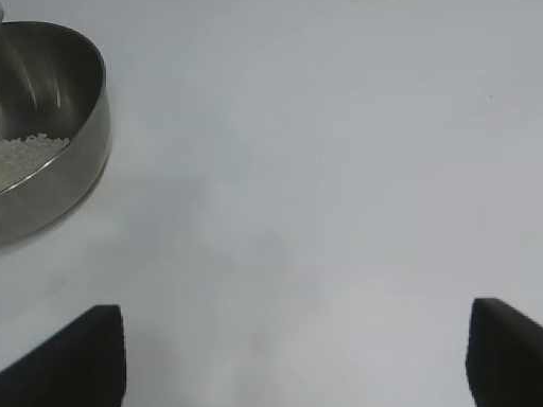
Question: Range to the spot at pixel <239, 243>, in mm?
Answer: 381 mm

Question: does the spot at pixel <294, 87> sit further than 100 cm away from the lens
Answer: no

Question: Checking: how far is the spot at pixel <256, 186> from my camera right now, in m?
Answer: 0.416 m

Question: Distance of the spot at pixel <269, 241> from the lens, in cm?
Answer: 38.0 cm

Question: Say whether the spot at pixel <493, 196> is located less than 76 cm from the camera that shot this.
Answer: yes

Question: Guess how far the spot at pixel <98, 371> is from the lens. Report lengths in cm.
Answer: 10.7 cm

